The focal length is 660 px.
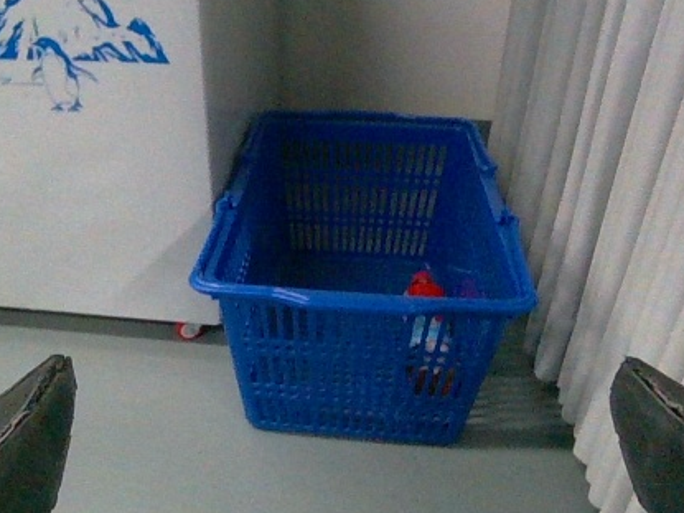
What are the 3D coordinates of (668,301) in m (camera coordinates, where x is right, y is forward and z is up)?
(0.273, 0.577, -0.037)

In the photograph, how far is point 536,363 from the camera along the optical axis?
881mm

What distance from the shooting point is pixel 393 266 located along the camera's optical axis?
1045 millimetres

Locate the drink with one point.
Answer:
[426, 289]

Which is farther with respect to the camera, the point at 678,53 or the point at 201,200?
the point at 201,200

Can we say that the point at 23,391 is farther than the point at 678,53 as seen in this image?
No

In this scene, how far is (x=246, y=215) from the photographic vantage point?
796 mm

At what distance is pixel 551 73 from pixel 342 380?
1.471ft

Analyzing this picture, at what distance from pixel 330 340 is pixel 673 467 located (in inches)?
25.30

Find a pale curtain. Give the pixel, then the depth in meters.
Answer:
(679, 127), 0.560 meters

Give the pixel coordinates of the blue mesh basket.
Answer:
(366, 324)

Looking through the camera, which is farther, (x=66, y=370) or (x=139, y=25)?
(x=139, y=25)

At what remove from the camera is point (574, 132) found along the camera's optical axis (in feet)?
2.555

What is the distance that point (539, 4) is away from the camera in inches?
33.83

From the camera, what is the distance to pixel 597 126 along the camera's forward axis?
693 mm

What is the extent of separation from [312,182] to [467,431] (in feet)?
1.376

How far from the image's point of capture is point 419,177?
0.993 metres

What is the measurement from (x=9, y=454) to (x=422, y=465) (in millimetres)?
760

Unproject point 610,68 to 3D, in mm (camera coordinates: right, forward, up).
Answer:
(263, 661, 185)

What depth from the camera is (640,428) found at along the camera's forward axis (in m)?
0.098
